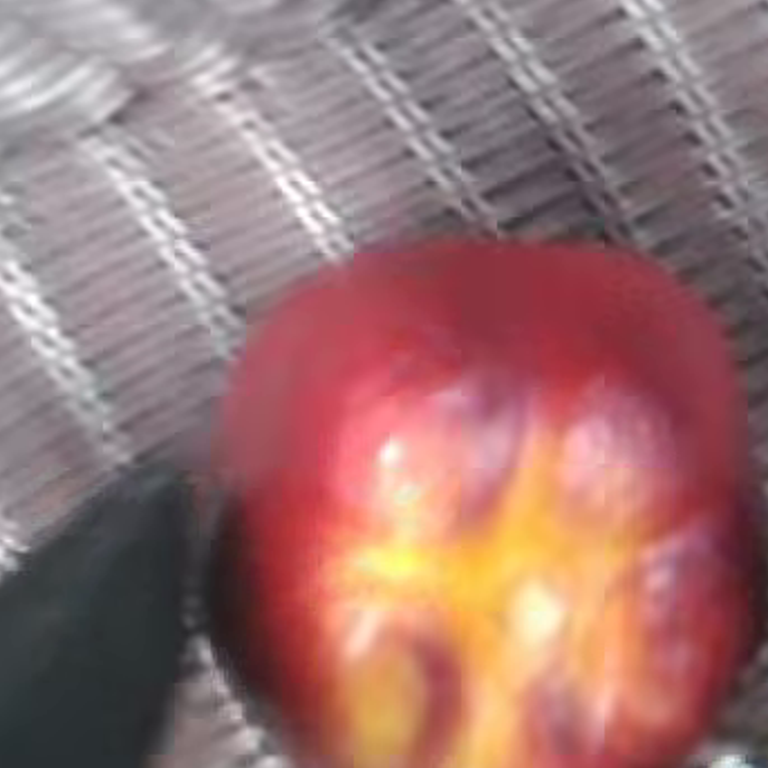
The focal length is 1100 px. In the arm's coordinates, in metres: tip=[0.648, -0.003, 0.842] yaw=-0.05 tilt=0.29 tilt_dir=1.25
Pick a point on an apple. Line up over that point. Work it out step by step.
Apple: pixel (491, 534)
Going straight down, the gripper lands at: (486, 577)
Gap right in the image ≈ -0.003 m
Gap up in the image ≈ 0.014 m
Image right, in the arm's axes = (cos(yaw), sin(yaw)) = (cos(-0.05), sin(-0.05)) = (0.999, -0.050)
Image up, in the arm's axes = (-sin(yaw), cos(yaw)) = (0.050, 0.999)
Move = gap right * image right + gap up * image up = -0.003 * (0.999, -0.050) + 0.014 * (0.050, 0.999) = (-0.002, 0.014) m
New position = tip + move = (0.648, -0.003) + (-0.002, 0.014) = (0.646, 0.011) m
Length of the move = sqrt((-0.002)^2 + 0.014^2) = 0.014 m
Lined up to begin with (within 0.02 m)? 0.014 < 0.02, so yes
